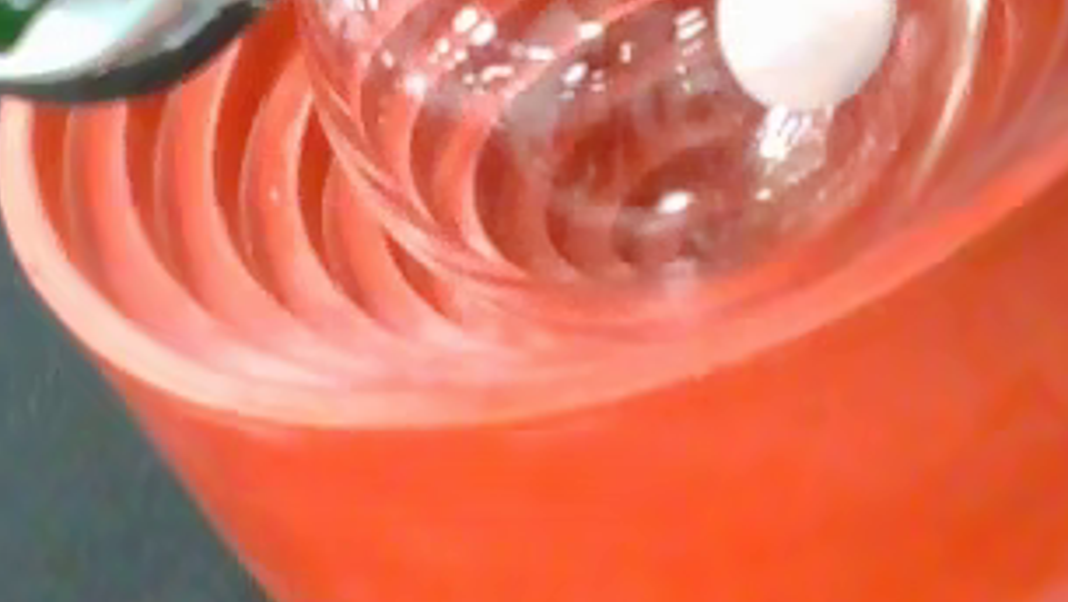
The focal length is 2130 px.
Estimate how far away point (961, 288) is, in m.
0.121
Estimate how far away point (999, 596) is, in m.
0.141
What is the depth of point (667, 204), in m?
0.145
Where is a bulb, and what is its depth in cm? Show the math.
Location: (646, 12)
Edges: (302, 29), (978, 29)
Apparent size = 978 − 302 = 676 px
Actual size ≈ 4.6 cm
Distance from the camera = focal length × actual size ÷ apparent size = 2130 × 4.6 ÷ 676 = 14.5 cm
